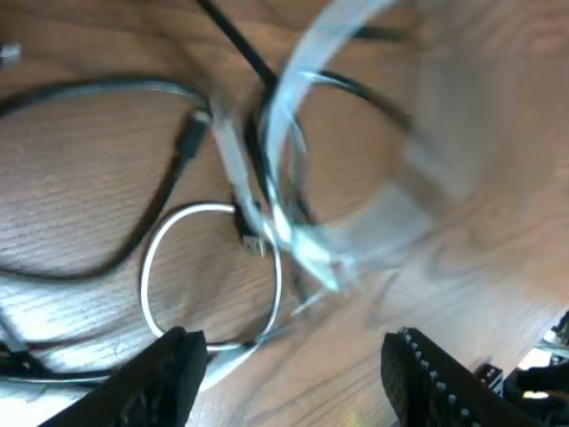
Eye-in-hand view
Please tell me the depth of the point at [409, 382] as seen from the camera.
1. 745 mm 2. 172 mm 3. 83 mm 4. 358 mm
3
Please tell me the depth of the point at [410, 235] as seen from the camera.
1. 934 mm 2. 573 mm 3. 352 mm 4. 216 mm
3
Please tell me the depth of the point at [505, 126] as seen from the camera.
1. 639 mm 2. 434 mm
2
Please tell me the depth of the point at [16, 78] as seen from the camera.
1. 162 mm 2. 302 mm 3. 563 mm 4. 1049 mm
1
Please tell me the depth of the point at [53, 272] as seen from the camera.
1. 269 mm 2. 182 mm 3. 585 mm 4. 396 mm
2
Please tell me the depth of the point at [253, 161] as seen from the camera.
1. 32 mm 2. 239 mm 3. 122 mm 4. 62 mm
2
